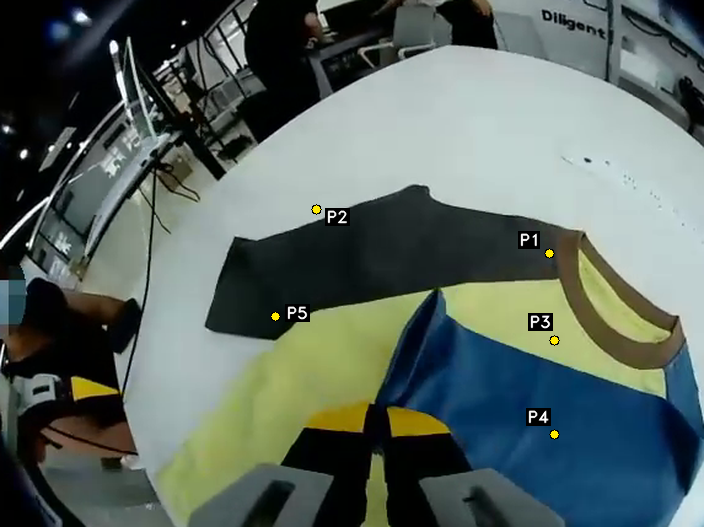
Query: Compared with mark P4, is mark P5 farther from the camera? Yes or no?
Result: yes
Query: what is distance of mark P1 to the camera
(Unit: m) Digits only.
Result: 0.146
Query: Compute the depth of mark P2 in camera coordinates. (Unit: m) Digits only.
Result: 0.252
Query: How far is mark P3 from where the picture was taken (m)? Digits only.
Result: 0.115
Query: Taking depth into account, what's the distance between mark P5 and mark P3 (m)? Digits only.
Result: 0.195
